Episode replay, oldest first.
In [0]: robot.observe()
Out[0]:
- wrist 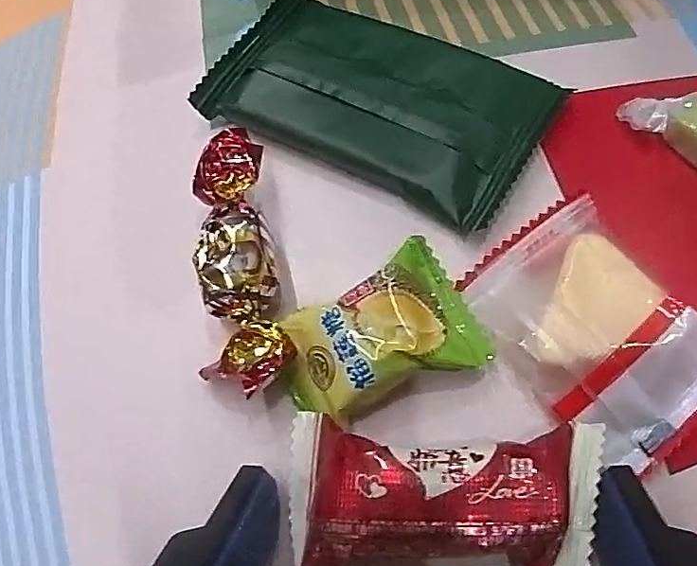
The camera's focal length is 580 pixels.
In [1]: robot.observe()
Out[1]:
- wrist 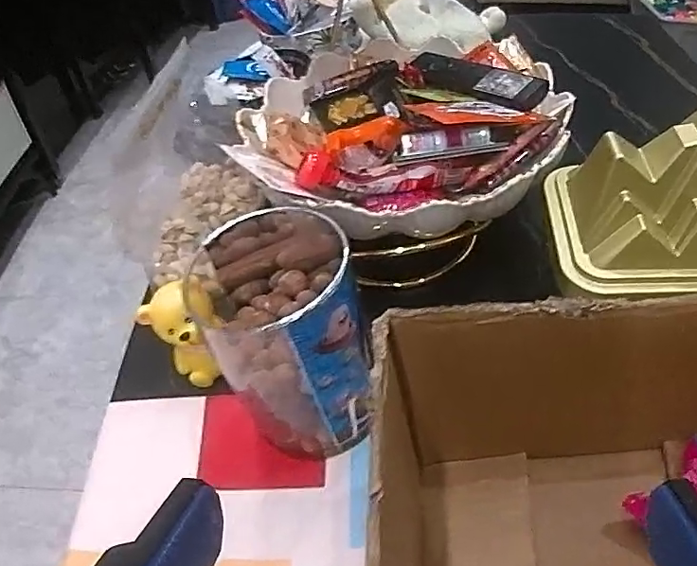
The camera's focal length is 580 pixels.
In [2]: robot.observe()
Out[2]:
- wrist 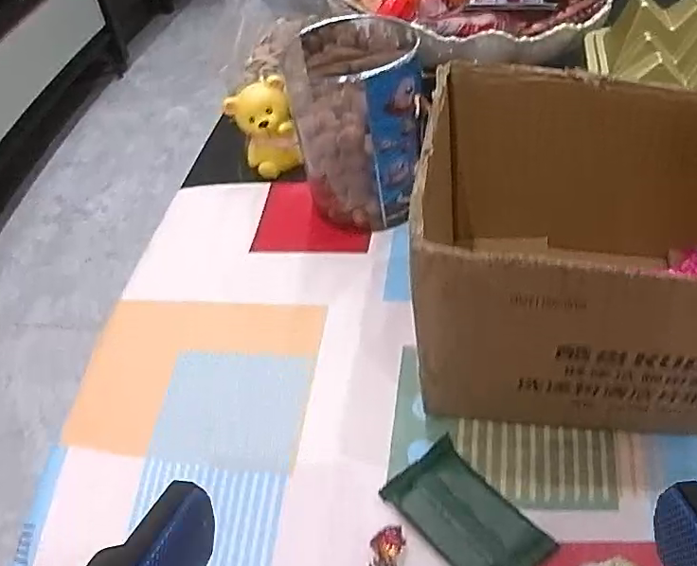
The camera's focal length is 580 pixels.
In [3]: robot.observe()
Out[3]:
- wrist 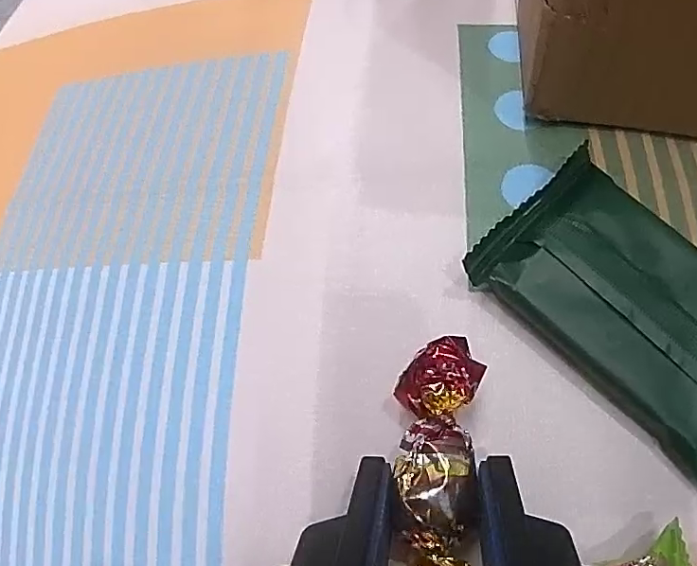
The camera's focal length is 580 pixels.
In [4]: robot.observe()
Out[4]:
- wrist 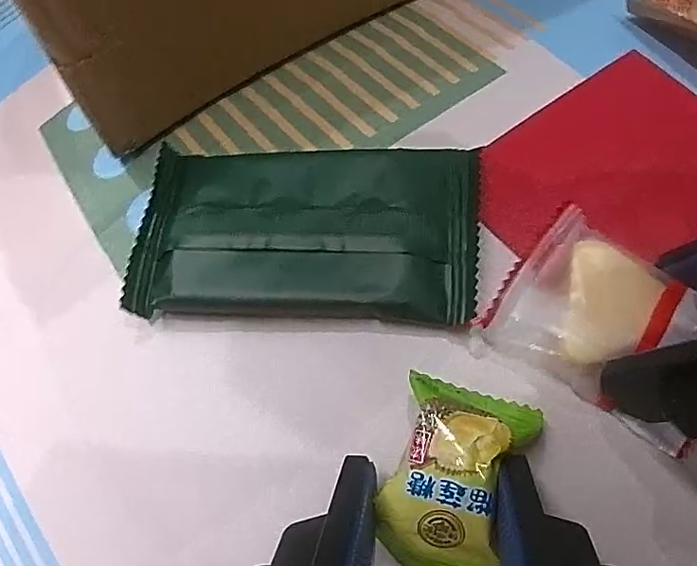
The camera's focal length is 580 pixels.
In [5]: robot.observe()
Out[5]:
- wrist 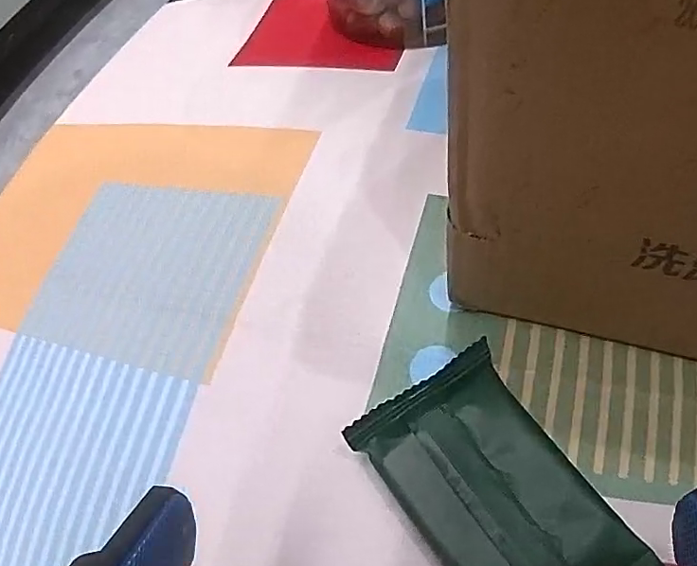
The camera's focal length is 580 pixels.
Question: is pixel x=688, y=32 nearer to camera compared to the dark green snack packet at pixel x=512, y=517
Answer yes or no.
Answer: Yes.

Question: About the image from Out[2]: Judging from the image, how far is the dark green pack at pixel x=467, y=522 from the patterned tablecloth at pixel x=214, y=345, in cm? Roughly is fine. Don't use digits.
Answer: Twenty-one centimetres.

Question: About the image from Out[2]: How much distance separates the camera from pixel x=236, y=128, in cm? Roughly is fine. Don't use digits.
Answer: Fifty-eight centimetres.

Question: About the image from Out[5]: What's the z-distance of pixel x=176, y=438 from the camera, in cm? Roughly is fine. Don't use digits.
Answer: Nineteen centimetres.

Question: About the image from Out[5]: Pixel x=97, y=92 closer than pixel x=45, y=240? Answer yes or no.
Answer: No.

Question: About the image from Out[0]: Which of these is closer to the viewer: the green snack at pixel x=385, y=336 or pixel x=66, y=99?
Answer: The green snack at pixel x=385, y=336.

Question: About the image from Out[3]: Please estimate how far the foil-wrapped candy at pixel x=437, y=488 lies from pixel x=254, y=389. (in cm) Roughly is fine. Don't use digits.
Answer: Six centimetres.

